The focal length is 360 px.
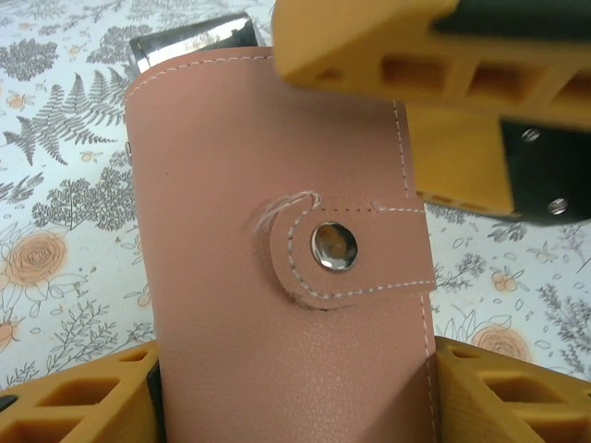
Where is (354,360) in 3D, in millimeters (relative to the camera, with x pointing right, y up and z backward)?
(13, -28, -73)

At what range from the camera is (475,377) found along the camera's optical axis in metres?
0.07

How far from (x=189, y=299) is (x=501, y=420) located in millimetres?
58

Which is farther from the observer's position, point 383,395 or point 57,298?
point 57,298

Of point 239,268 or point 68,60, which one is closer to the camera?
point 239,268

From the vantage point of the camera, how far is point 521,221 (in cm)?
12.6

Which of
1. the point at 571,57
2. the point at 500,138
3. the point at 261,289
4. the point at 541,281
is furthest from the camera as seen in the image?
the point at 541,281

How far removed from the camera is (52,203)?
28.1 cm

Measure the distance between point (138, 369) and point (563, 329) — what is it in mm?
276

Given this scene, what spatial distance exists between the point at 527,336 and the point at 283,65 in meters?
0.26

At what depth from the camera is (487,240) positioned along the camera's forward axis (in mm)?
273

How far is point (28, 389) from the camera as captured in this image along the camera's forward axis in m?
0.07

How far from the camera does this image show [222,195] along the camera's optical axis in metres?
0.07

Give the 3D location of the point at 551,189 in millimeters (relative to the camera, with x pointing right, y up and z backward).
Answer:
(86, 11, -120)

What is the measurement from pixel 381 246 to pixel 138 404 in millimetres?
57

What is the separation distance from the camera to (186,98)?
76mm

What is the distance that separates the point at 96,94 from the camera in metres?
0.34
